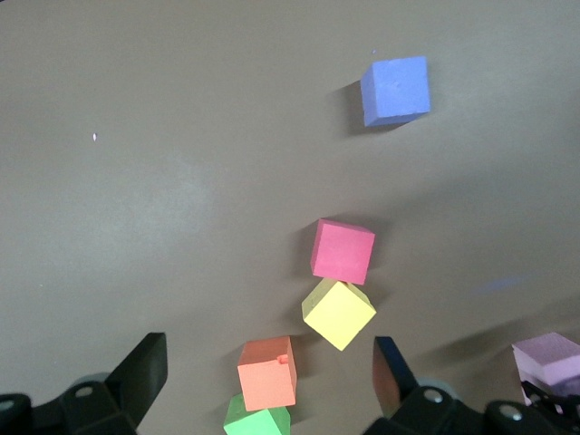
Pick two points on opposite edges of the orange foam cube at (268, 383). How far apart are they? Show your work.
Actual size ≈ 8.0 cm
Opposite edges: (262, 340), (272, 407)
Size in pixels = sqrt((272 - 262)^2 + (407 - 340)^2) = 68 px
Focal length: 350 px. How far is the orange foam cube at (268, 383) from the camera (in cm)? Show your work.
Distance = focal length * actual size / size in pixels = 350 * 8.0 / 68 = 41.2 cm
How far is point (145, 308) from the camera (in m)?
0.463
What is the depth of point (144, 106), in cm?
43.4
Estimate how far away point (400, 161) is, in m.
0.445
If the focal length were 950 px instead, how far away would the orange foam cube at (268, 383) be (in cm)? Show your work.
Distance = focal length * actual size / size in pixels = 950 * 8.0 / 68 = 111.8 cm
